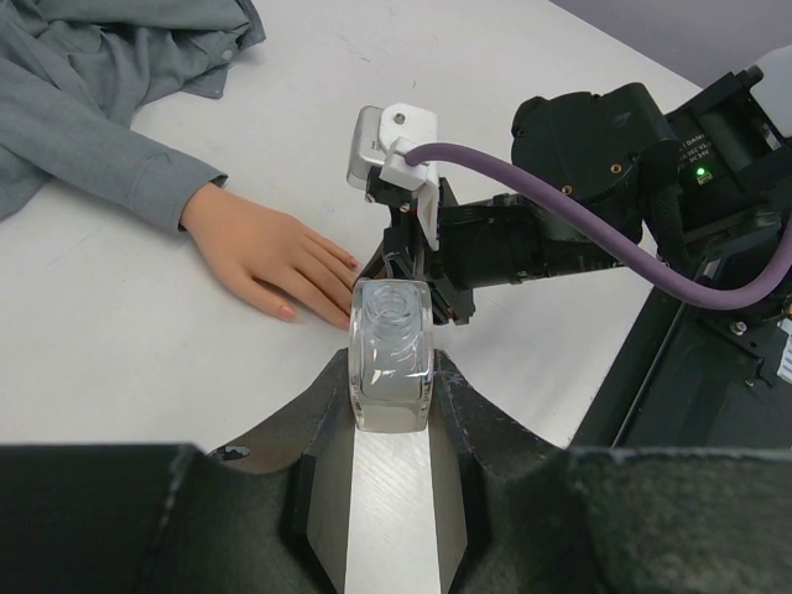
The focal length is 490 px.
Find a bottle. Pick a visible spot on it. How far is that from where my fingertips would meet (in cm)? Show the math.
Where the fingertips would meet: pixel (393, 360), depth ~ 14.9 cm
Bottle: pixel (391, 352), depth ~ 12.1 cm
Forward = object depth - fingertip depth = 12.1 - 14.9 = -2.8 cm
Right of the fingertips ~ 0.0 cm
Down from the fingertips ~ -0.5 cm
Total distance = sqrt(forward**2 + right**2 + down**2) = sqrt((-2.8)**2 + 0.0**2 + (-0.5)**2) = 2.8 cm
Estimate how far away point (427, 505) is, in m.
0.374
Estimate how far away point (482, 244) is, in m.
0.299
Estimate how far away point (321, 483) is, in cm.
7.3
